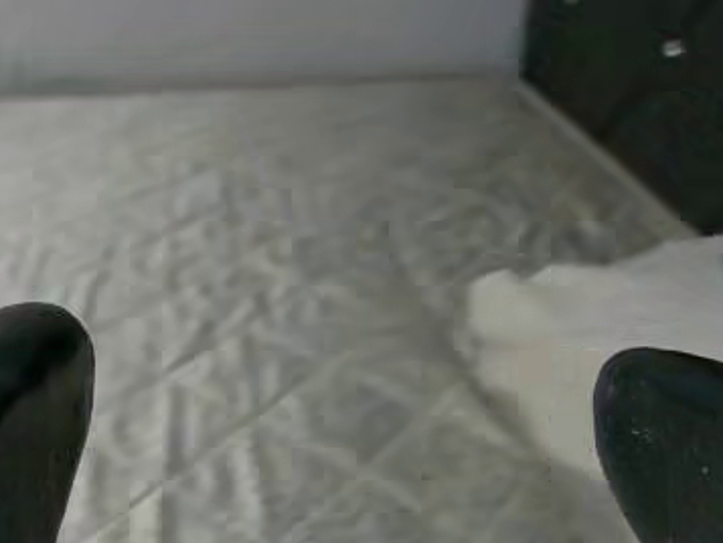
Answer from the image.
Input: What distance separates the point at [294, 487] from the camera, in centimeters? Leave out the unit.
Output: 58.3
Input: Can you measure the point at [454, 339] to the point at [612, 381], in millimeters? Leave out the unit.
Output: 650
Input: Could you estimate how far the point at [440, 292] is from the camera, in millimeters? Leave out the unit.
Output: 813
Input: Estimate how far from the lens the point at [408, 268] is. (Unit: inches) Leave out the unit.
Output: 33.5
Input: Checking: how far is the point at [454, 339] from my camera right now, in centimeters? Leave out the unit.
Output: 74.8
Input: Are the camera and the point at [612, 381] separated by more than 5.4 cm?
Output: yes
